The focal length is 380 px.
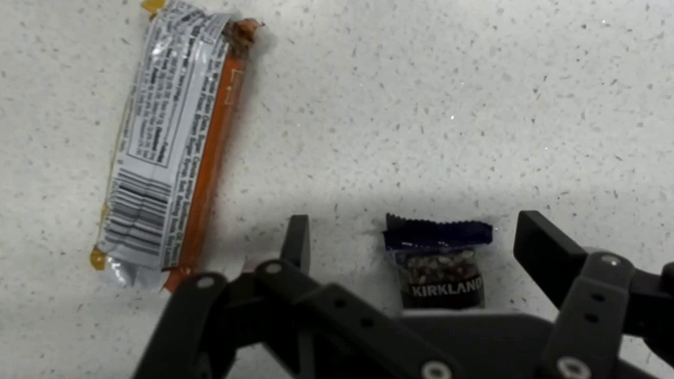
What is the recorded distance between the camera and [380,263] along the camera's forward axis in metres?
0.182

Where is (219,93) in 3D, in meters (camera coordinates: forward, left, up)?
(0.146, 0.046, 0.035)

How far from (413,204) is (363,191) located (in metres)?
0.024

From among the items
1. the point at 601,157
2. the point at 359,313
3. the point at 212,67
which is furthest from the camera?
the point at 601,157

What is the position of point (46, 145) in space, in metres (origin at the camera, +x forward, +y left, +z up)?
(0.178, 0.136, 0.018)

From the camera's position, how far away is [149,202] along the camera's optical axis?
154 millimetres

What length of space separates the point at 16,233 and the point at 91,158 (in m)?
0.056

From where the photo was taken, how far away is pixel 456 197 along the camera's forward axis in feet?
0.573

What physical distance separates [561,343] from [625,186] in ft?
0.429

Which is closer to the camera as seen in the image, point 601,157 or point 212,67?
point 212,67

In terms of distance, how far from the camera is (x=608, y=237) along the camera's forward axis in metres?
0.175

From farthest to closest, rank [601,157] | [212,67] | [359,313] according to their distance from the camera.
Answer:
[601,157]
[212,67]
[359,313]

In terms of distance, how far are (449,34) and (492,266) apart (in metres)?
0.106

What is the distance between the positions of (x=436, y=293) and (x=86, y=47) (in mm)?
187

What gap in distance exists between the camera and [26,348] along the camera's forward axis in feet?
0.649

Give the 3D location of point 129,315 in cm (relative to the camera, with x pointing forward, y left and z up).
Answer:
(19.2, 10.6, -6.5)

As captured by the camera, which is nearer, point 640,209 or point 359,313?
point 359,313

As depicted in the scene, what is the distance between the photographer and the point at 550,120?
0.167 m

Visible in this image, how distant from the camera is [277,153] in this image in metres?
0.174

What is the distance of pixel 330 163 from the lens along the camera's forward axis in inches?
6.86

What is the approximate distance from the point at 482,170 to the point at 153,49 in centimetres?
14.3

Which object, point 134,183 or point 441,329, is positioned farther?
point 134,183

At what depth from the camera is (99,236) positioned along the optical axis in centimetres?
16.0
